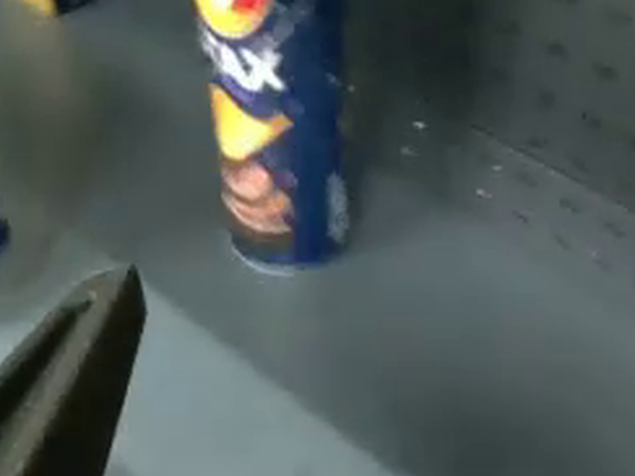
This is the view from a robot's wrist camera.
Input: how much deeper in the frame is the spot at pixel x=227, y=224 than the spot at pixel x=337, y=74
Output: That's about 3.5 inches.
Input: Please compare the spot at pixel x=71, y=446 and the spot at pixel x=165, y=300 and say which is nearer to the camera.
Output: The spot at pixel x=71, y=446 is closer to the camera.
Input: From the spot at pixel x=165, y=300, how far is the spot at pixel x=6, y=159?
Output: Approximately 5.9 inches.
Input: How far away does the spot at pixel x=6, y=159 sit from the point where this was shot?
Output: That's 20.2 inches.
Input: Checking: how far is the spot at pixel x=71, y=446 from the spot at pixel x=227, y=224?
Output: 14.5 inches or so.
